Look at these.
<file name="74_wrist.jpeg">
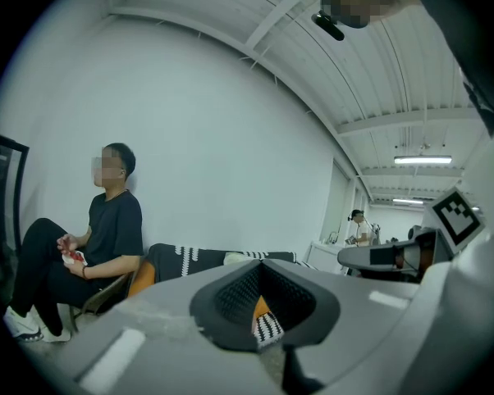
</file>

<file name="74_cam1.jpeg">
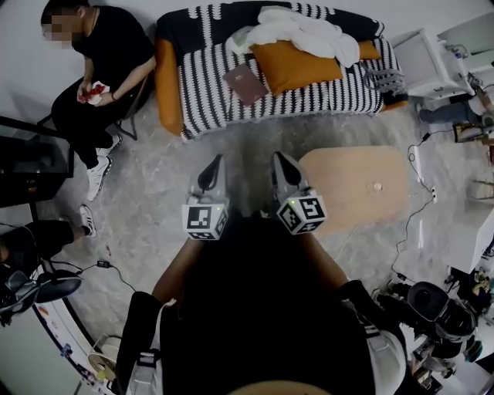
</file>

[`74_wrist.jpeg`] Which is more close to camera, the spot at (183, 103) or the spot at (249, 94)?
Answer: the spot at (183, 103)
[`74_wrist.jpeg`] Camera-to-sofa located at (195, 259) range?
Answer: 85.4 centimeters
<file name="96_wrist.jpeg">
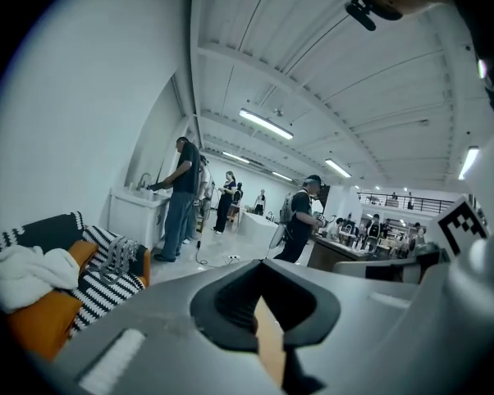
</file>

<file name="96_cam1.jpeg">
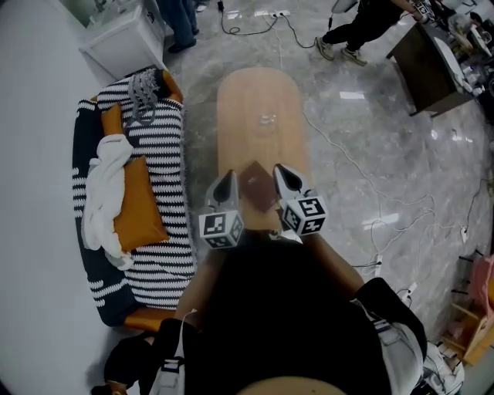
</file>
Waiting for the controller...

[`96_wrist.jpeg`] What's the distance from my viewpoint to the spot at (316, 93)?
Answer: 132.0 centimeters
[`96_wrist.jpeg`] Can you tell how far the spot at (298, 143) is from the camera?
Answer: 290.0 centimeters
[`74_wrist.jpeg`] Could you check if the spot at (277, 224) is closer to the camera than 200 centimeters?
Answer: yes
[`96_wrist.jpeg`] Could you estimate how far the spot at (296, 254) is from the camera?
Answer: 133.1 centimeters
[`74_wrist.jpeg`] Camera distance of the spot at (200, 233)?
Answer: 94.4 centimeters
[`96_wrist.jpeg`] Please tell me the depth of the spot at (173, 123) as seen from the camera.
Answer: 218.7 centimeters
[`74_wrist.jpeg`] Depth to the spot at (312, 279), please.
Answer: 7.2 centimeters
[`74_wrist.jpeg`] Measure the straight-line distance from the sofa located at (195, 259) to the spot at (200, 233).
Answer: 20.6 centimeters
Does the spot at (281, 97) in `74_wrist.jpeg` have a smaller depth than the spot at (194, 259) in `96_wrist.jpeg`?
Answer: yes
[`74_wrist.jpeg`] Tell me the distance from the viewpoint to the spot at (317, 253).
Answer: 155.0 centimeters
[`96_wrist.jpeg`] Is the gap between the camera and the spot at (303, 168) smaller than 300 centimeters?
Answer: no
